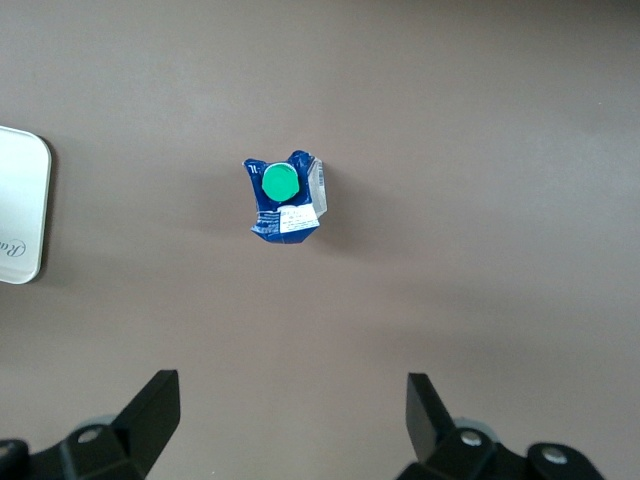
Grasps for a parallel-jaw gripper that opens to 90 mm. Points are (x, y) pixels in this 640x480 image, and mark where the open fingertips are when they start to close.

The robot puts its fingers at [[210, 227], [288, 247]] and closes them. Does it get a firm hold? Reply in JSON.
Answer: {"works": false, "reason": "slips"}

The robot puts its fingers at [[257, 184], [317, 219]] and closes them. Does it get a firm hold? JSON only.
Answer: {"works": false, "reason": "too_narrow"}

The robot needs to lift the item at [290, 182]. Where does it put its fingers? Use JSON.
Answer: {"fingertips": [[250, 204], [324, 193]]}

